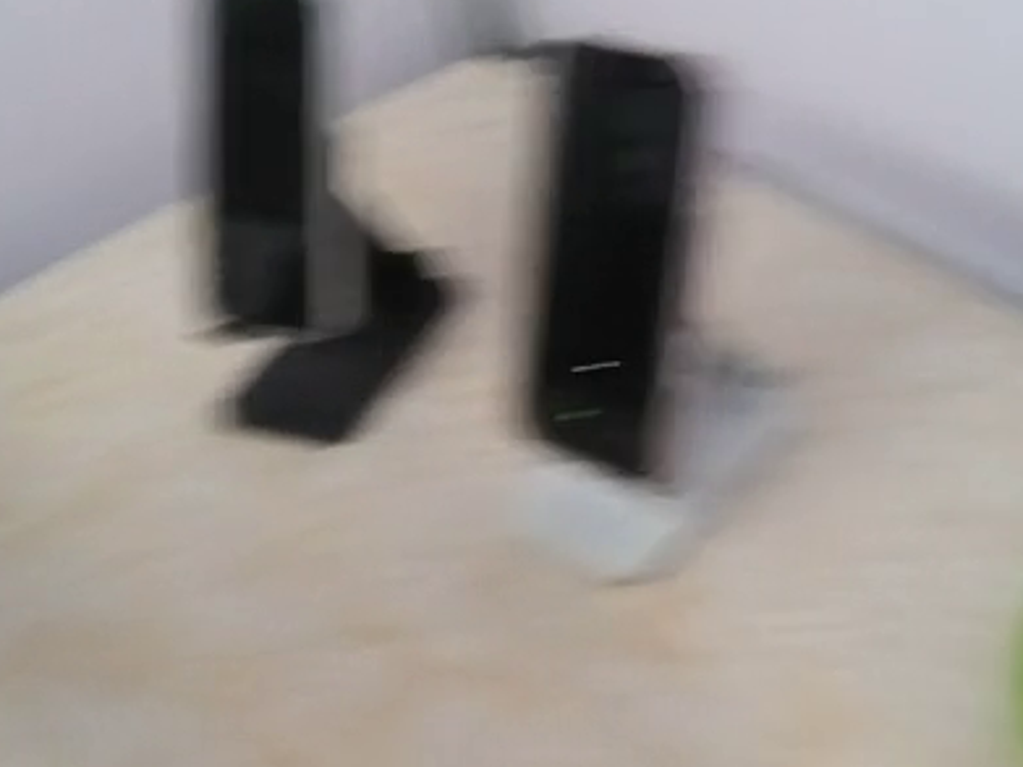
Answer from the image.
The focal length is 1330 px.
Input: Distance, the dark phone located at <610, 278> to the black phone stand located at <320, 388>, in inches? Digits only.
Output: 7.4
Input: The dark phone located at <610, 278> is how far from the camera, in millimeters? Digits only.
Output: 435
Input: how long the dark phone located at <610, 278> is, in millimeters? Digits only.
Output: 140
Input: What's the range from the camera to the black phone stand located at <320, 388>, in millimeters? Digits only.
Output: 578
